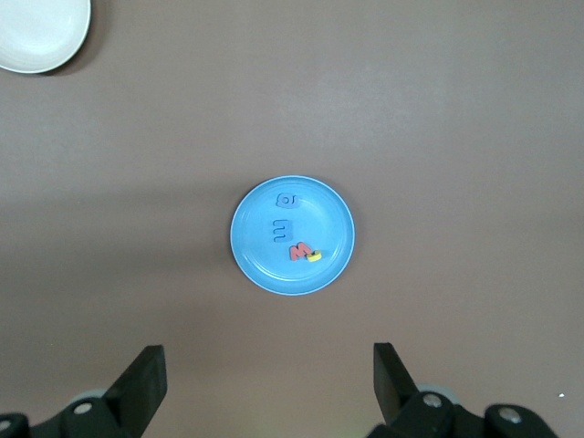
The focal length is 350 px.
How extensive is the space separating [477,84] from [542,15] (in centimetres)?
12.9

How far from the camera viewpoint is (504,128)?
1.822 ft

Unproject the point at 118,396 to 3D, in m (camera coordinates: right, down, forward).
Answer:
(-0.057, 0.057, 0.113)

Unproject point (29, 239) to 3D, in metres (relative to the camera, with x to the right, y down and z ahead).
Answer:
(-0.439, 0.032, 0.581)

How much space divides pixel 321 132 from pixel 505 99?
0.954ft

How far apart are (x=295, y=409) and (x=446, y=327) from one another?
0.317 m

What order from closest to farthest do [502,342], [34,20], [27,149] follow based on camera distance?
[34,20] < [27,149] < [502,342]

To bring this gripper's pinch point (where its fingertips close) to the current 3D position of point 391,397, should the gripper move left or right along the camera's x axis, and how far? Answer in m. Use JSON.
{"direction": "right", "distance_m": 0.044}

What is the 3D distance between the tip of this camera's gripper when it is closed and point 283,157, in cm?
42.8

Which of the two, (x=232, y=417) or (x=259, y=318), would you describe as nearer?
(x=259, y=318)

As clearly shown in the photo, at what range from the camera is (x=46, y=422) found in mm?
103

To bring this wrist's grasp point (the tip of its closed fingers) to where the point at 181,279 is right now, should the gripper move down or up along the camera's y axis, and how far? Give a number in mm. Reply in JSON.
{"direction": "down", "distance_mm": 41}

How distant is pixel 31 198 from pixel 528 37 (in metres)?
0.816

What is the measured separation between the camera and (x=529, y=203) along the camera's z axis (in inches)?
22.89

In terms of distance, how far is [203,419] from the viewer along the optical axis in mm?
660

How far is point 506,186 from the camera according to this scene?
1.885 ft

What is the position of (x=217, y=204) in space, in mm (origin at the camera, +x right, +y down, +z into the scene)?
(-124, -25, 575)

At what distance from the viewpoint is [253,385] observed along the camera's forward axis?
0.645 m

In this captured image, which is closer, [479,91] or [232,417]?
[479,91]

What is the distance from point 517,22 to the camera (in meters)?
0.523

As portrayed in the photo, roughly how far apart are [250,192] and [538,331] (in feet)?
1.875

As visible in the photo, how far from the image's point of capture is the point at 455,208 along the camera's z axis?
58.1cm

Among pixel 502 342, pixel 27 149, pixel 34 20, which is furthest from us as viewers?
pixel 502 342

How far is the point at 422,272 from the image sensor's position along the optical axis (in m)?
0.604

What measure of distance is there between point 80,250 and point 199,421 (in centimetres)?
38.1

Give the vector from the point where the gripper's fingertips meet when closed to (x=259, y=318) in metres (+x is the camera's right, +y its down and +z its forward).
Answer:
(-0.049, 0.112, 0.454)
